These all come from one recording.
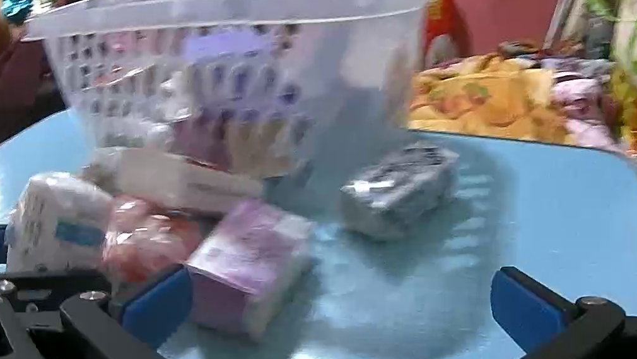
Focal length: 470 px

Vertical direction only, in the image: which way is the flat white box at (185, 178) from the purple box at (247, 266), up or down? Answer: up
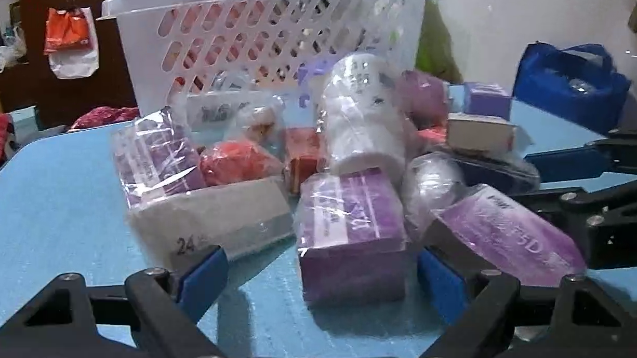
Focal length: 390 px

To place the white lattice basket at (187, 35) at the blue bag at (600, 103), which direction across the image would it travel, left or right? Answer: right
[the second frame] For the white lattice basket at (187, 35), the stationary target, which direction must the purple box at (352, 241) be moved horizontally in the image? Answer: left
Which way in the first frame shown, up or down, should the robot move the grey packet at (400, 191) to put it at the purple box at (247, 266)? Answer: down
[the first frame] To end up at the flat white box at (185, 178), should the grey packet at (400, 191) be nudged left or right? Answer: left
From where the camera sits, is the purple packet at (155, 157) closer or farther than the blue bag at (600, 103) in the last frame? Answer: closer
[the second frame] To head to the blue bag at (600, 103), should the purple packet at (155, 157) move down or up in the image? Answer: up
